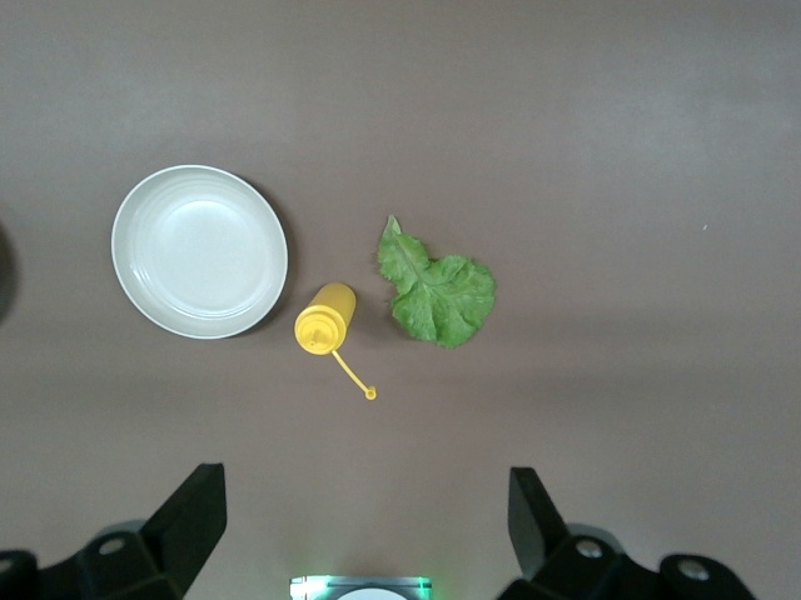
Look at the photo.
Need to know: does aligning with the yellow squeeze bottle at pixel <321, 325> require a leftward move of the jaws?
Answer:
yes
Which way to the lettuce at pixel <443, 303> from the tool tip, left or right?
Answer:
right
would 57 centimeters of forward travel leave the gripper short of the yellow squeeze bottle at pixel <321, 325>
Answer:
no
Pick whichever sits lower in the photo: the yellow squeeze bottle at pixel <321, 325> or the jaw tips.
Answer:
the jaw tips
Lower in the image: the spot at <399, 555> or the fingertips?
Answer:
the spot at <399, 555>
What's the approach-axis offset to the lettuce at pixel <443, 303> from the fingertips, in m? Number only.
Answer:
0.414
